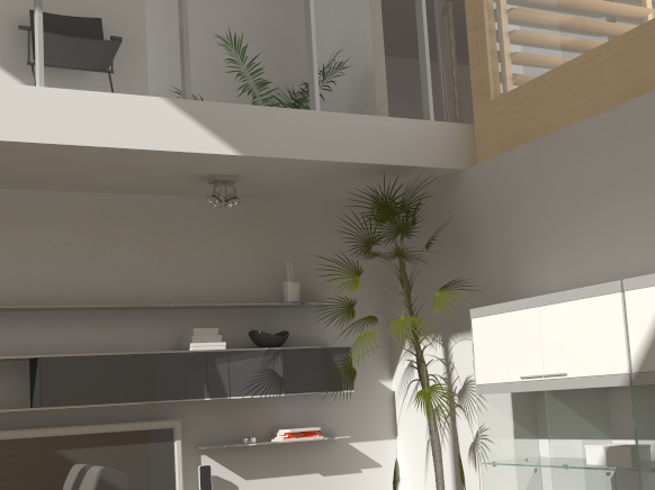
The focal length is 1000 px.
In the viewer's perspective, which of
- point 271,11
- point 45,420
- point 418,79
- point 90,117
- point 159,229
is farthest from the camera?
point 418,79

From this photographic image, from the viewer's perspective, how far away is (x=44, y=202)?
20.4ft

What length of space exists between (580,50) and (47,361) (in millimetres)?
3487

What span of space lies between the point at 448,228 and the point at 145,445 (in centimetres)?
236

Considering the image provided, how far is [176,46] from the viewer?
26.2 ft

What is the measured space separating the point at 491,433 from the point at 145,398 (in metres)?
2.07

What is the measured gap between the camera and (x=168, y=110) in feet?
18.1

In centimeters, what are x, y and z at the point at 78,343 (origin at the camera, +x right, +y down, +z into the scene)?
(-154, 61, 617)

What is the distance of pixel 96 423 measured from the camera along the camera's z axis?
6.13 metres

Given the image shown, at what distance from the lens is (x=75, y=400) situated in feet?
19.1

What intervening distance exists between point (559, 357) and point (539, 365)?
0.54 ft

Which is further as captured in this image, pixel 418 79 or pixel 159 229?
pixel 418 79

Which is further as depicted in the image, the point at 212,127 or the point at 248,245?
the point at 248,245

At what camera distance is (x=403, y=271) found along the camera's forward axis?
6.14 meters

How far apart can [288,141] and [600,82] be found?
1.76 m

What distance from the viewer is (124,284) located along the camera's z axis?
20.9ft

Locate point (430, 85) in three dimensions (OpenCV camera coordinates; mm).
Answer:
(654, -1009, 6364)

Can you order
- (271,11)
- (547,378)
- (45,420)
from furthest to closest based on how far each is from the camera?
(271,11), (45,420), (547,378)

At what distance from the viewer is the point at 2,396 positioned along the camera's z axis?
5.92 metres

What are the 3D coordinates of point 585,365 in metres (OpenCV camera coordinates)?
(1.22, 0.57, 4.67)

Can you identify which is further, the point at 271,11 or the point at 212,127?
the point at 271,11

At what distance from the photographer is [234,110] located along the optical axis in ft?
18.6

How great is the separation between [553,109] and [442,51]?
1209mm
